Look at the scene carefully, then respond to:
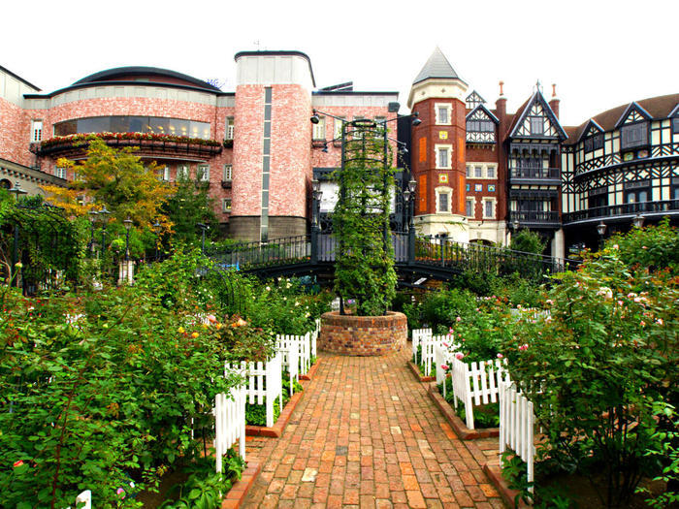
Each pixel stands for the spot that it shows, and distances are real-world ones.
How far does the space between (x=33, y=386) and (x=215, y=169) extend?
26643 mm

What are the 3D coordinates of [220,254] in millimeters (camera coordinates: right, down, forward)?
(-5082, 0, 15344)

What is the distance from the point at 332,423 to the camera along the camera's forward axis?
5066 mm

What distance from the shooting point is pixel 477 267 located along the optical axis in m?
13.5

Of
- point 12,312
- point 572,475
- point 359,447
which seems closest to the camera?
point 12,312

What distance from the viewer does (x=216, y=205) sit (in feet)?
88.3

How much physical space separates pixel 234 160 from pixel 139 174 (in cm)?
608

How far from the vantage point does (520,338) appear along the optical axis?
336 cm

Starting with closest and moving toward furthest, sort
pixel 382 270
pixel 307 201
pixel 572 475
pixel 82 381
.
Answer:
pixel 82 381, pixel 572 475, pixel 382 270, pixel 307 201

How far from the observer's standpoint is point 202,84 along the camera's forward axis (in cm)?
3422

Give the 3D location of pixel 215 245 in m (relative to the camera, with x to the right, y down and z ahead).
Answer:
(-5.91, -0.42, 17.16)

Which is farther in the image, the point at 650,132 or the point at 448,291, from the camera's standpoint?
the point at 650,132

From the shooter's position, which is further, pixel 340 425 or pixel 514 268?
pixel 514 268

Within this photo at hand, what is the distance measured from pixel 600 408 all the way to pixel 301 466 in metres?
2.89

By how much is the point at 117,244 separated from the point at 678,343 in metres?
17.8

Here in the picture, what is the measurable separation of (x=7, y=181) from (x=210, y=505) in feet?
92.6

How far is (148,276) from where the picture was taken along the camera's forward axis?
5809mm

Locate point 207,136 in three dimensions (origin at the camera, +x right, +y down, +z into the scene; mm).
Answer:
(-9988, -8927, 27062)

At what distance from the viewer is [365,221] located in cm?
1003

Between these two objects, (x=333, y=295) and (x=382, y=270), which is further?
(x=333, y=295)

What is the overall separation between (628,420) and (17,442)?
4.14 m

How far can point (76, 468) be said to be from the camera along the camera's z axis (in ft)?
6.94

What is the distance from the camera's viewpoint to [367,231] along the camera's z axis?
32.8 ft
